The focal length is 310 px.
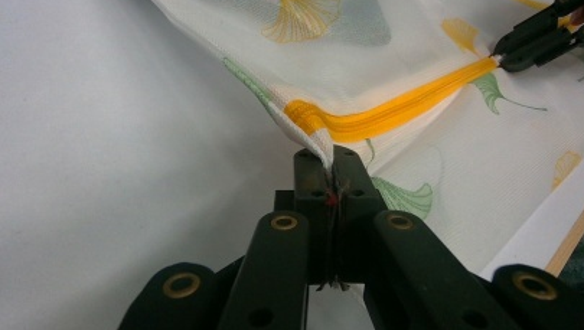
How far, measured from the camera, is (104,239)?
11.3cm

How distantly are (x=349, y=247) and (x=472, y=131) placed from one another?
0.16 metres

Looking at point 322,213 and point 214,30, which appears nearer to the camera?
point 322,213

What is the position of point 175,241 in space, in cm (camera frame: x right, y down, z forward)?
(-4.5, 2.9, 12.0)

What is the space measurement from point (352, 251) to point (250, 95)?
97 mm

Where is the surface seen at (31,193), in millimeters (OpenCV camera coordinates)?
(-93, 10, 111)

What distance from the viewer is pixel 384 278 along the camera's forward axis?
0.07 meters

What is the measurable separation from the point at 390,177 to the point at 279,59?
87mm

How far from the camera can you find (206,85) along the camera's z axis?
0.14m

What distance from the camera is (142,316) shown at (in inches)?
2.02

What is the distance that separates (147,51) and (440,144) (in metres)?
0.17

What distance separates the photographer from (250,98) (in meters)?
0.15

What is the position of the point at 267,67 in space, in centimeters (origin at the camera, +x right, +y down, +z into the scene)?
(-1.3, -5.1, 16.4)

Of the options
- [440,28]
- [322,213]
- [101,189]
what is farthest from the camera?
[440,28]

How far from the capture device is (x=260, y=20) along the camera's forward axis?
17.2cm

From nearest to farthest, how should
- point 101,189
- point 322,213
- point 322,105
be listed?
point 322,213 < point 101,189 < point 322,105

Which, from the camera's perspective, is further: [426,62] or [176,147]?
[426,62]

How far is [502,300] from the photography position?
0.06 m

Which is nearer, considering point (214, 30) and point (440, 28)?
point (214, 30)

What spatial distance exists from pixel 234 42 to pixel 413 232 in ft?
0.44

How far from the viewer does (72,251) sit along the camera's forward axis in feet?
0.35

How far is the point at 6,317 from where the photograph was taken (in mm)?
96

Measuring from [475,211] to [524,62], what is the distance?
0.442ft
